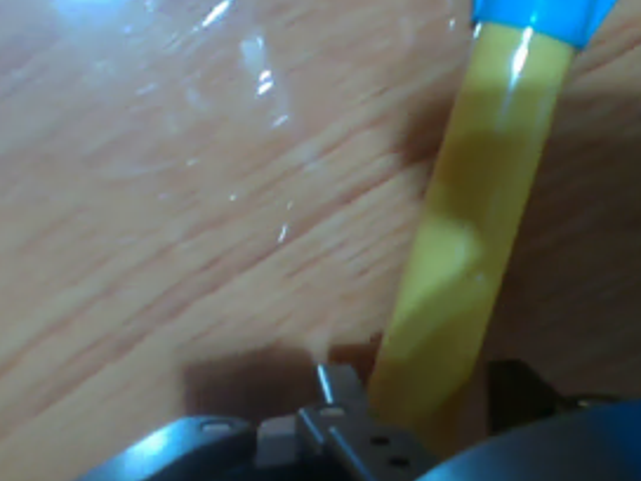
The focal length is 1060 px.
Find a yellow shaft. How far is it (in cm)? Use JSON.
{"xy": [517, 64], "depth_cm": 20.5}
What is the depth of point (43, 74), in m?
0.227
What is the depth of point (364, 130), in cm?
22.8
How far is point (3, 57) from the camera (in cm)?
22.7
